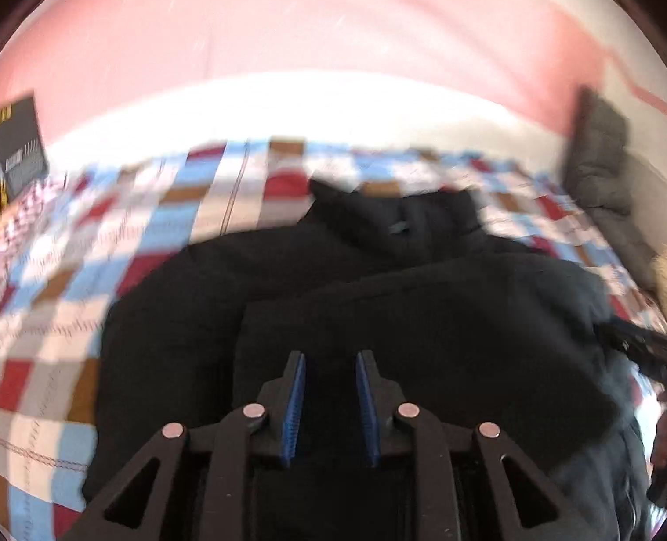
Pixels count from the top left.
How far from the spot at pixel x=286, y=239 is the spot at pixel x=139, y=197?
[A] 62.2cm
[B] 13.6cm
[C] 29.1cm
[C] 29.1cm
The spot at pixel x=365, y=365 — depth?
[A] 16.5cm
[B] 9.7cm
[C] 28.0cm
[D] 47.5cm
[B] 9.7cm
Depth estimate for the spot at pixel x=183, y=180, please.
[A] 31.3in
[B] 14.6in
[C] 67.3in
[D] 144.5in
[B] 14.6in
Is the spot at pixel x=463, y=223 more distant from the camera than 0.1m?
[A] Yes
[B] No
[A] Yes
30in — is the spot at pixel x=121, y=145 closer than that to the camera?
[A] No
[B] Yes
[B] Yes
